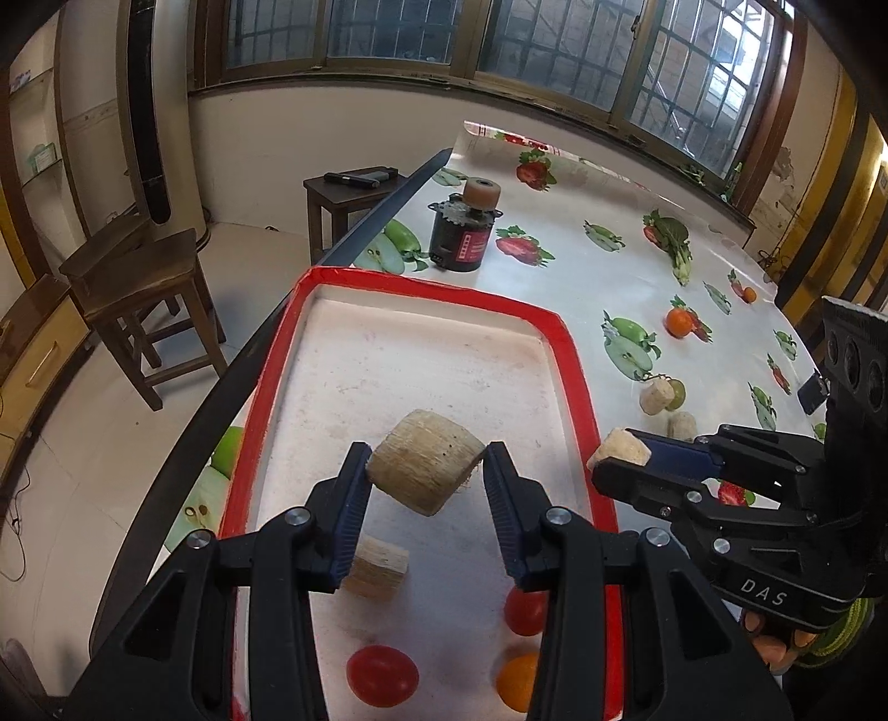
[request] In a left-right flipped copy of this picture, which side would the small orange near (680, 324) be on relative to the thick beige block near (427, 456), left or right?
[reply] left
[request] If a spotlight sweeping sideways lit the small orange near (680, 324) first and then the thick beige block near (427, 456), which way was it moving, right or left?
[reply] left
